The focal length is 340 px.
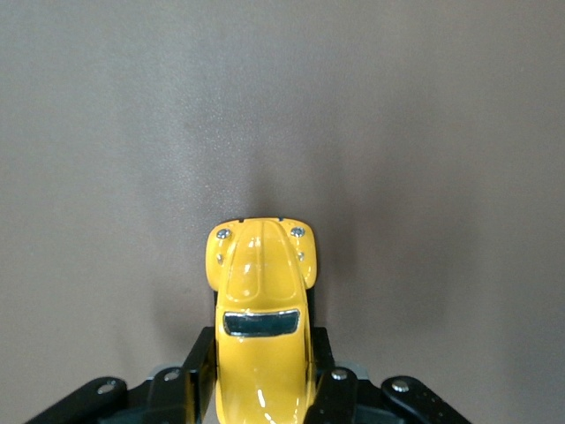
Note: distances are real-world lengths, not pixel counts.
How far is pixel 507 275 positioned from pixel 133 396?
167mm

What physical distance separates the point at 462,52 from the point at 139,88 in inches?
5.63

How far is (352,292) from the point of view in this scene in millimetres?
162

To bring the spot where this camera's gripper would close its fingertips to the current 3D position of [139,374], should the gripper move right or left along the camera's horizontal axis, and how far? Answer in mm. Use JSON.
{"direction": "left", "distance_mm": 61}

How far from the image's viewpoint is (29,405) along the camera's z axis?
16.7 centimetres

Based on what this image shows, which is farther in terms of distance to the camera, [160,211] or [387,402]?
[160,211]

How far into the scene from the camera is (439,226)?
15.9 cm

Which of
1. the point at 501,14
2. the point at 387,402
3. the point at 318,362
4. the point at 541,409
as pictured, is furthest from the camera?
the point at 541,409

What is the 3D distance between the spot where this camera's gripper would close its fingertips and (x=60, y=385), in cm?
10.2

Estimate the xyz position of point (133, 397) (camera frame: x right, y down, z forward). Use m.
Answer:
(-0.050, 0.060, 0.111)

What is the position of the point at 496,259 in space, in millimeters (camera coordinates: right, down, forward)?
(100, 21, 161)

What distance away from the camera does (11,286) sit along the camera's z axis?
0.160 meters

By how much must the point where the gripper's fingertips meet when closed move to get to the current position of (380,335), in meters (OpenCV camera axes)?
(0.056, -0.005, 0.000)

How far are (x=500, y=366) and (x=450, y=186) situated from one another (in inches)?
3.67

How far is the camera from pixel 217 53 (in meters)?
0.149

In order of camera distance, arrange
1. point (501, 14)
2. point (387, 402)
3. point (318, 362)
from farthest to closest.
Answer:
1. point (501, 14)
2. point (318, 362)
3. point (387, 402)

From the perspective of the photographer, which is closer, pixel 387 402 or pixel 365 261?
pixel 387 402

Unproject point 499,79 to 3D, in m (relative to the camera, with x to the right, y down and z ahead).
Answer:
(0.095, -0.061, 0.151)

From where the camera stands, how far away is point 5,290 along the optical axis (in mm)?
160

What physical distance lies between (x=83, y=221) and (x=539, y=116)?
214mm

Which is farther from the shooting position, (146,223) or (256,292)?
(146,223)

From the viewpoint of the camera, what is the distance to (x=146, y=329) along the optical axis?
163 millimetres

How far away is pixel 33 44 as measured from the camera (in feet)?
0.483

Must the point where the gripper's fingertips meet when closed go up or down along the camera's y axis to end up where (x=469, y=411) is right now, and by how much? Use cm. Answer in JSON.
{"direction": "down", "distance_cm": 3.6}

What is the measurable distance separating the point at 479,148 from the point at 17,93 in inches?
8.19

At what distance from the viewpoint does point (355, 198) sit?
15.7 cm

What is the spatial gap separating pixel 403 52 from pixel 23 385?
237 millimetres
